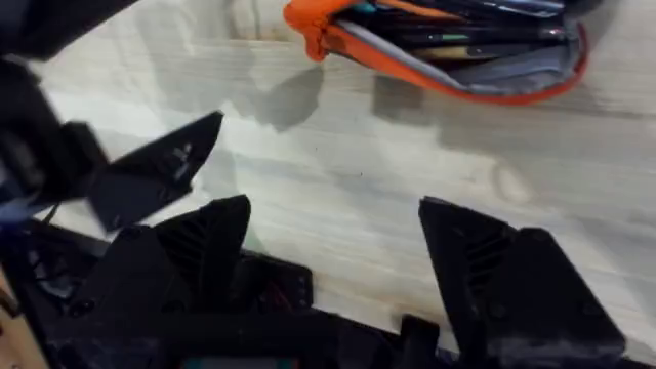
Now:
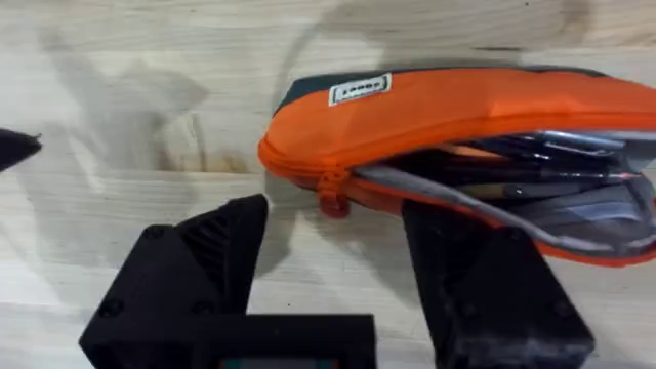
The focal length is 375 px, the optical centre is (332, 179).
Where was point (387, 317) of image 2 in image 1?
[387, 162]
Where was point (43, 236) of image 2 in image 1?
[160, 88]
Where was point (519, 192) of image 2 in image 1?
[478, 52]
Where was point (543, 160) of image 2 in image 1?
[496, 21]
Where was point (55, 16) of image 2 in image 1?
out of view
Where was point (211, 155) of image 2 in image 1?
[263, 26]
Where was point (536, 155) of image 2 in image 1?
[490, 16]
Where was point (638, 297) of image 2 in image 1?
[593, 158]
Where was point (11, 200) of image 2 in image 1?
[140, 61]
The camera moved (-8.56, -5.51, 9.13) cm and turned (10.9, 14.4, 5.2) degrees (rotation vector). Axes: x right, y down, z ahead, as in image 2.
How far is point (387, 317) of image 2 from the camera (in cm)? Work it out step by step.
In image 1: (387, 162)
Lens distortion: small
With the camera's turn undone = (387, 162) rotated by (-10.9, -14.4, -5.2) degrees = (294, 233)
Disparity in x = 294 - 387 = -93 px
Pixels from centre = 294 - 332 = -38 px
Depth = (focal length * move right - pixels from centre * move ahead) / disparity = (375 * (-8.56) - (-38) * 9.13) / (-93) = (-3210 - (-346.94)) / (-93) = -2863.06 / (-93) = 30.8 cm
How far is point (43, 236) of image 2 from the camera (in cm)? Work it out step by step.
In image 1: (160, 88)
Lens distortion: small
With the camera's turn undone = (160, 88) rotated by (-10.9, -14.4, -5.2) degrees = (29, 175)
Disparity in y = 175 - 236 = -61 px
Pixels from centre = 175 - 179 = -4 px
Depth = (focal length * move down - pixels from centre * move ahead) / disparity = (375 * (-5.51) - (-4) * 9.13) / (-61) = (-2066.25 - (-36.52)) / (-61) = -2029.73 / (-61) = 33.3 cm
